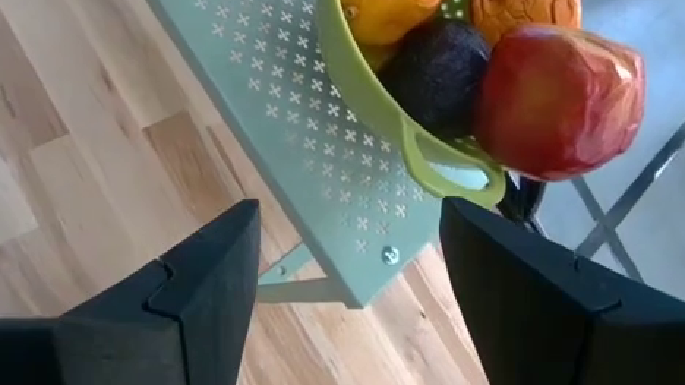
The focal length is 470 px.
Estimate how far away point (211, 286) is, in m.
0.069
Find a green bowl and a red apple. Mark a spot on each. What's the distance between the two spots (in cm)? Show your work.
Green bowl: pixel (426, 150), depth ~ 18.7 cm
Red apple: pixel (559, 104), depth ~ 16.7 cm
Gap in the image plane ~ 4.6 cm
Depth gap = 18.7 - 16.7 = 2.0 cm
Total distance = sqrt(gap in the image plane**2 + depth gap**2) = sqrt(4.6**2 + 2.0**2) = 5.0 cm
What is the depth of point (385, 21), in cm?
21.1
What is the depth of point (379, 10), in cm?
20.6
